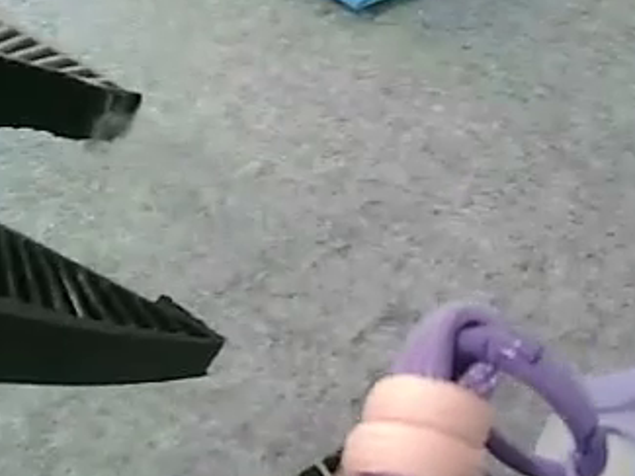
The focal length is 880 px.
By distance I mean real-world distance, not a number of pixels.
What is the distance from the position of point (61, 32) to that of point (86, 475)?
33.0 cm

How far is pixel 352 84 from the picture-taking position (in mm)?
530

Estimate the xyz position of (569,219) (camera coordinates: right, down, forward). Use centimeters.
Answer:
(12.8, -1.0, 44.0)

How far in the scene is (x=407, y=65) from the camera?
1.768ft

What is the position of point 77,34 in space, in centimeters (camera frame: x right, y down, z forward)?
(-15.0, -12.8, 59.4)

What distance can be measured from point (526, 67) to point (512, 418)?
25.1 centimetres

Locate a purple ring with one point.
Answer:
(497, 391)

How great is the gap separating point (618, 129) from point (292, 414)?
0.248m

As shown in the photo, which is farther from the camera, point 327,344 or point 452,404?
point 327,344

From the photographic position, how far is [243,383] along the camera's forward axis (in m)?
0.388

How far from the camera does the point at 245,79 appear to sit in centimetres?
54.3

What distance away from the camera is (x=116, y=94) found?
216 mm

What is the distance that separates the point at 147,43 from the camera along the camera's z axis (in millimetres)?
580

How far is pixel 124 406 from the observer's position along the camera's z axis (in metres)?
0.387

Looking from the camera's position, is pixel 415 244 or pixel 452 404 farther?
pixel 415 244

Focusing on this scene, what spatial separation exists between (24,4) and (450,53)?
28.8 centimetres

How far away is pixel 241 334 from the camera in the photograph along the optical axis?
1.339 ft
